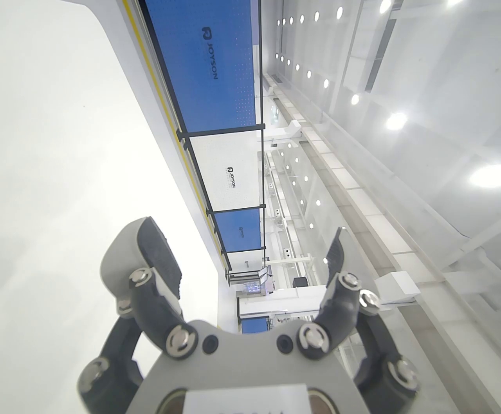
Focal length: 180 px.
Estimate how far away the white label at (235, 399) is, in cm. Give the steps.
Physical span ≈ 3.3 cm
Edge pixels: (185, 399), (308, 399)
Span in pixels = 308 − 185 = 123 px
Depth = focal length × physical span ÷ span in pixels = 180 × 3.3 ÷ 123 = 4.8 cm
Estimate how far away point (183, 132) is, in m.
2.153
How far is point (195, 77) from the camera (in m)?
1.807
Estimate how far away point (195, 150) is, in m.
2.293
